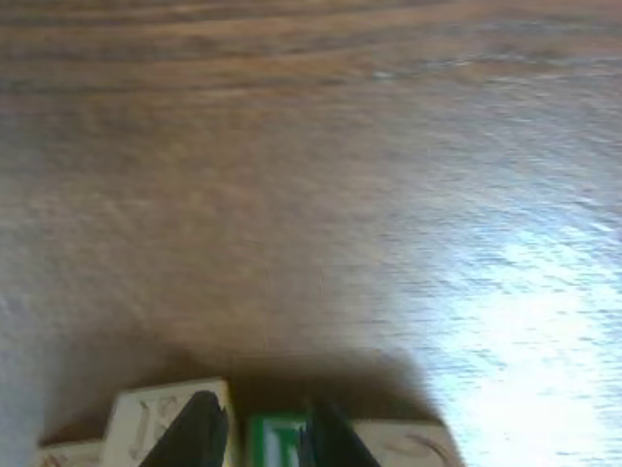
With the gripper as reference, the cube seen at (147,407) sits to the left.
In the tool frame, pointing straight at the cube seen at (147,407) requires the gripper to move down.
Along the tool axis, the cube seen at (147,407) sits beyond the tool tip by 1.7 in.
